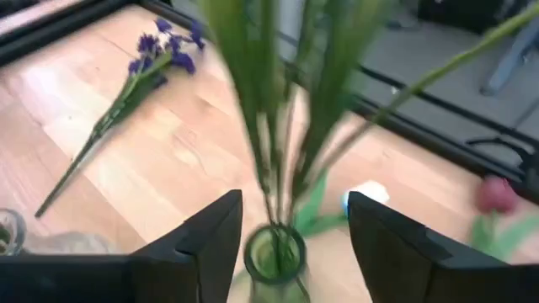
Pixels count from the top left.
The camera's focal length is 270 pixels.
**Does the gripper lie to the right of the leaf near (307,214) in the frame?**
no

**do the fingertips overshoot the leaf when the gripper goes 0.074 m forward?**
no

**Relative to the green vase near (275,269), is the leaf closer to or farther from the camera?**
farther

